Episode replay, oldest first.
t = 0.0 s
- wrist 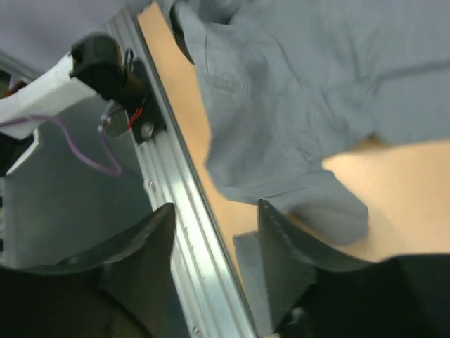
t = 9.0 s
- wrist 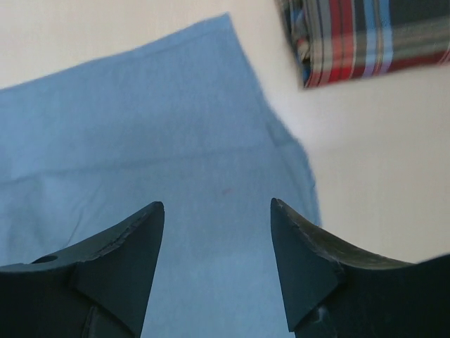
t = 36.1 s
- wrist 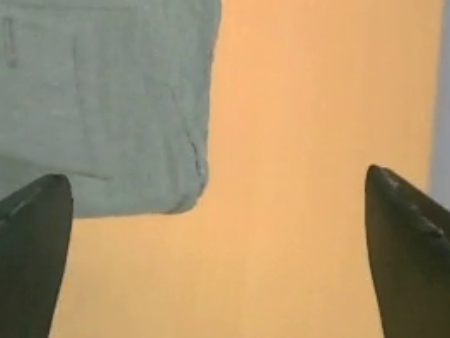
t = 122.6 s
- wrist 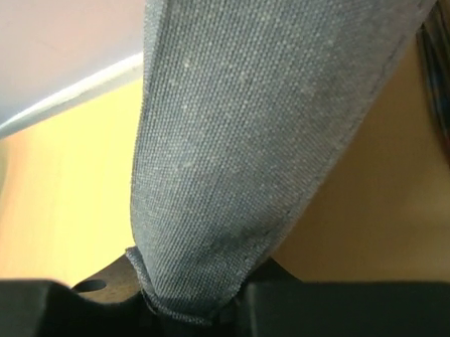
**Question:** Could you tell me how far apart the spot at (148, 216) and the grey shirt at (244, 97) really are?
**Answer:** Roughly 3 centimetres.

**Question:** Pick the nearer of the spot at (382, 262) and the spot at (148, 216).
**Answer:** The spot at (148, 216).

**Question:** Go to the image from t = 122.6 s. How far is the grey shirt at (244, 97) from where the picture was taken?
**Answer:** Roughly 6 centimetres.

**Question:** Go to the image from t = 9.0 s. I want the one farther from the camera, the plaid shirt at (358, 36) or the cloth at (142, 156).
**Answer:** The cloth.

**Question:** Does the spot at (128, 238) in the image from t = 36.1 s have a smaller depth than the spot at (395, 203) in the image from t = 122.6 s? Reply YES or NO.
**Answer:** NO.

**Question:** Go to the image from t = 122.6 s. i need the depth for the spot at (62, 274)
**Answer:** Roughly 42 centimetres.

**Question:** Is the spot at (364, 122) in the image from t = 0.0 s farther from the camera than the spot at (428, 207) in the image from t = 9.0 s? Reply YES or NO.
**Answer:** YES.

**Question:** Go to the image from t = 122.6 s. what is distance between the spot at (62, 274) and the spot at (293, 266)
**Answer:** Roughly 29 centimetres.

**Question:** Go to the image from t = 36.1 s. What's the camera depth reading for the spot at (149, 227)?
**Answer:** Roughly 33 centimetres.

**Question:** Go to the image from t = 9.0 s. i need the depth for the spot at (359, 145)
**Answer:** Roughly 26 centimetres.

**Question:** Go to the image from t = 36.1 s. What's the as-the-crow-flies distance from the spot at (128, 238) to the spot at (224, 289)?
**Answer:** Roughly 7 centimetres.

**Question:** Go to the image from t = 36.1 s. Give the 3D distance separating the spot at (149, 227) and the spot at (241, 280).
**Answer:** Roughly 7 centimetres.

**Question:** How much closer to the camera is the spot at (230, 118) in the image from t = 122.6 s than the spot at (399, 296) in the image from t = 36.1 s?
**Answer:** 6 centimetres.

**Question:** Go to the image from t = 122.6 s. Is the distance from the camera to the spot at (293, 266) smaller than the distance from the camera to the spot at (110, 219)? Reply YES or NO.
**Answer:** YES.

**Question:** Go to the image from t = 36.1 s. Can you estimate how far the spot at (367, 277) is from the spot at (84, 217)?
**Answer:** Roughly 24 centimetres.

